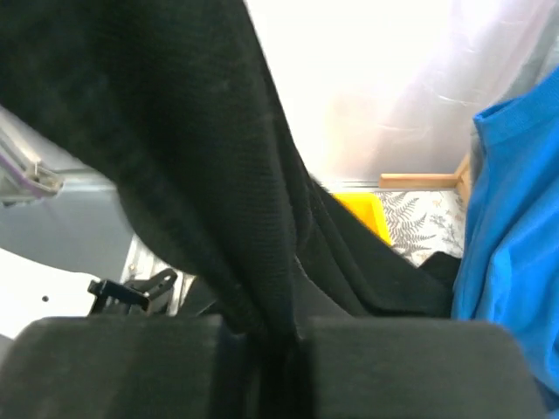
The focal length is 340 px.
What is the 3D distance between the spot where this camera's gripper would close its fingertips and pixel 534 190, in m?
0.240

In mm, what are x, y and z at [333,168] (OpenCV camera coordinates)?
(95, -80, 609)

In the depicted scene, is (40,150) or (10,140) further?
(40,150)

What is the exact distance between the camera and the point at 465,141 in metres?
0.551

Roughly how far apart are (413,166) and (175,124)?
0.601 m

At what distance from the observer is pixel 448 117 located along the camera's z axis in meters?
0.516

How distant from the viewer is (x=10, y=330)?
0.867 feet

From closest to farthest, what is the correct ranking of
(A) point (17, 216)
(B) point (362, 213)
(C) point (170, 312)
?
(C) point (170, 312) < (B) point (362, 213) < (A) point (17, 216)

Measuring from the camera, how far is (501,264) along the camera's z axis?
29.9cm

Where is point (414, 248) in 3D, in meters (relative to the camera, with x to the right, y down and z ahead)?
(0.199, 0.052, 0.506)

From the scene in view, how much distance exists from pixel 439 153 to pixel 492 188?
29.4 cm

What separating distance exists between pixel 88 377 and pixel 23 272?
31.1cm

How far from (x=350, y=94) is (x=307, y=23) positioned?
120 mm

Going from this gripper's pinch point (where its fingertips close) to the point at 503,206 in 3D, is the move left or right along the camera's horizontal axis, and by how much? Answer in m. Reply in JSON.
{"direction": "right", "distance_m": 0.192}

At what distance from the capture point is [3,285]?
261mm

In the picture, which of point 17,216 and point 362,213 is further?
point 17,216

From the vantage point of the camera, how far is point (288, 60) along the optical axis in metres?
0.452

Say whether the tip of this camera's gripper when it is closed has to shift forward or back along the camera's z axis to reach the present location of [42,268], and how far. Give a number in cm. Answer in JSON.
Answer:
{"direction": "forward", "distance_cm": 13.8}

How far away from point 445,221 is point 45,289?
521 millimetres

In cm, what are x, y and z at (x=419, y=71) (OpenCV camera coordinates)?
(18.8, -19.1, 45.8)

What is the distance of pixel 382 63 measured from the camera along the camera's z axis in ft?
1.482

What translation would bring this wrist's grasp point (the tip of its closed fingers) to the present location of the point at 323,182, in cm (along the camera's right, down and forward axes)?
(8.1, -7.5, 47.9)

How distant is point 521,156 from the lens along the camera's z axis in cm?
26.9

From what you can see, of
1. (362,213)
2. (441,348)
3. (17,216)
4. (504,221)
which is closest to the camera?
(441,348)

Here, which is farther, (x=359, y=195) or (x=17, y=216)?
(x=17, y=216)

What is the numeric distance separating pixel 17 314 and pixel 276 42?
394mm

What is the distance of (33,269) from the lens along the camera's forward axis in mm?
282
